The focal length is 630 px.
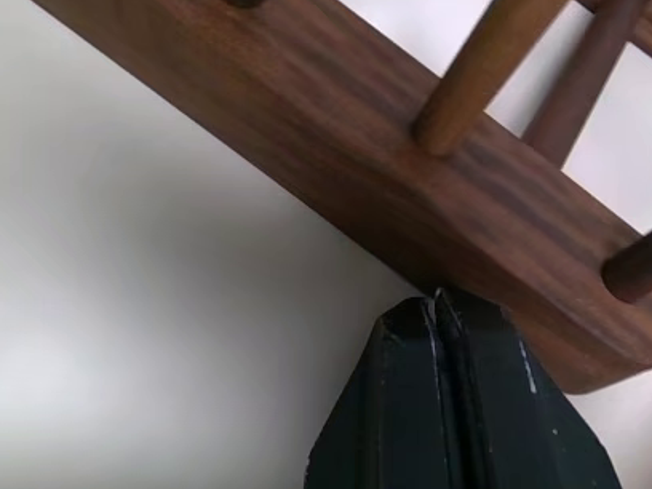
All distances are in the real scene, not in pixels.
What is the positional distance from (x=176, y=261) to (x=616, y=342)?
0.067 metres

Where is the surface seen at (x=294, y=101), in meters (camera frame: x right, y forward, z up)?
(-0.004, 0.090, 0.020)

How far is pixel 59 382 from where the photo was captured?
0.289ft

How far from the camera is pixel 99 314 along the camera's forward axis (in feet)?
0.306

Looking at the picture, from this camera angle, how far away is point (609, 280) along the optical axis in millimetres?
91

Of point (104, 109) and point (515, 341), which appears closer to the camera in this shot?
point (515, 341)

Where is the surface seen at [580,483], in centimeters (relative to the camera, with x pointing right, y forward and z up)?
(2.4, 5.8, -2.3)

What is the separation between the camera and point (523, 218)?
0.092 m

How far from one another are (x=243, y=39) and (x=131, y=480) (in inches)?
2.47

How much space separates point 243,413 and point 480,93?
0.056 meters

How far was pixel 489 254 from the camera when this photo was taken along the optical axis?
3.49 inches

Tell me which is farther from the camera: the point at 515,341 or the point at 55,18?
the point at 55,18

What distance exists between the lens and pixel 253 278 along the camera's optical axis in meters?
0.101

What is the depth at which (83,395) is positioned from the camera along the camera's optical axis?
8.8cm

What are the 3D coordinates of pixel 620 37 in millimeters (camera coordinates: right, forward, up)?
(65, 136, 46)

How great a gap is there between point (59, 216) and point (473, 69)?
6.4 centimetres

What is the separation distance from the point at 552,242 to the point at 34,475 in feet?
0.255

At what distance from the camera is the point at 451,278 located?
0.097 metres

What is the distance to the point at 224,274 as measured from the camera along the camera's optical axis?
100mm
